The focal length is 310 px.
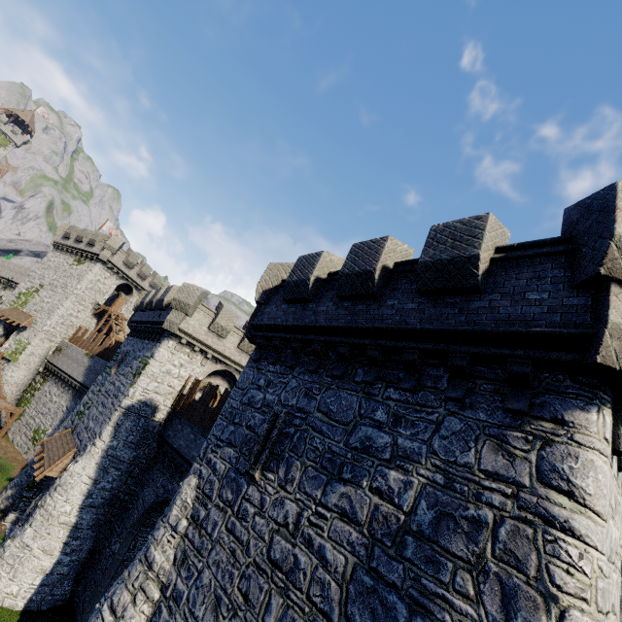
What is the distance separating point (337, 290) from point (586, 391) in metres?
5.71

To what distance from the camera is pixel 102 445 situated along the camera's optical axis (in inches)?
670

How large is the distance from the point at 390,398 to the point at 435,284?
2689 mm

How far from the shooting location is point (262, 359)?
11.0m

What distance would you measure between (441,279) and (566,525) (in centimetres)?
438

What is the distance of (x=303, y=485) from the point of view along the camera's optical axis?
7.01 metres

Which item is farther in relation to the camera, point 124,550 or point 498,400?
point 124,550

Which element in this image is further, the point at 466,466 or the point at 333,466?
the point at 333,466

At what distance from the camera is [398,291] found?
7797 millimetres

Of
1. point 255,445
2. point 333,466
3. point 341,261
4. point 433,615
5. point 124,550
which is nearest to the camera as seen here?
point 433,615

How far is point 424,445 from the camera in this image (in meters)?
5.81

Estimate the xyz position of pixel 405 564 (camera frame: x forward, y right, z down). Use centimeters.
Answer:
(497, 152, 405)

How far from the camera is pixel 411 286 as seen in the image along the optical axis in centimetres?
761

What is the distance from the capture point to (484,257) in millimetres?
6273

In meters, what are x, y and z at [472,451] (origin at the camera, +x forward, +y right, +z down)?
(5.25, 2.73, 2.37)

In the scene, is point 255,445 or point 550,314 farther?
point 255,445

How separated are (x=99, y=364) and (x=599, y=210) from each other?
35.4 meters

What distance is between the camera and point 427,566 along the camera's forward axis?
479cm

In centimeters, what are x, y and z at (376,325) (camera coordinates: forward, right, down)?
(756, 159, 34)

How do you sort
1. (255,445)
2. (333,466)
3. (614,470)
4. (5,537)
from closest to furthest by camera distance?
(614,470) → (333,466) → (255,445) → (5,537)

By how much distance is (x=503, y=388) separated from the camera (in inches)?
216

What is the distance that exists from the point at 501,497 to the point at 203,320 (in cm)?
1874

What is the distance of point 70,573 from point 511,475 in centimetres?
2143
